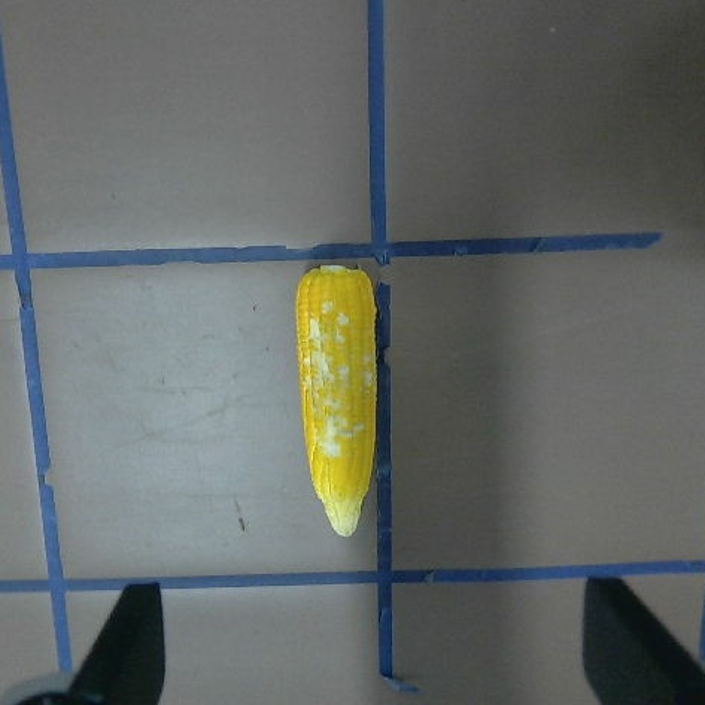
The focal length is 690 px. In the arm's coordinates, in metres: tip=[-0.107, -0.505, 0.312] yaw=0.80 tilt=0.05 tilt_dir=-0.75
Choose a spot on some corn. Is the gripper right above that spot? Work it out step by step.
Corn: at (334, 294)
Spot straight below the gripper: (336, 374)
Gap right in the picture ≈ -0.001 m
Gap up in the picture ≈ 0.048 m
Picture right, in the arm's axes = (cos(yaw), sin(yaw)) = (cos(0.80), sin(0.80)) = (0.697, 0.717)
Picture up, in the arm's axes = (-sin(yaw), cos(yaw)) = (-0.717, 0.697)
Move = gap right * picture right + gap up * picture up = -0.001 * (0.697, 0.717) + 0.048 * (-0.717, 0.697) = (-0.035, 0.033) m
Goal = tip + move = (-0.107, -0.505) + (-0.035, 0.033) = (-0.142, -0.472) m
Length of the move = sqrt((-0.035)^2 + 0.033^2) = 0.048 m
Lined up (within 0.02 m)? 0.048 >= 0.02, so no
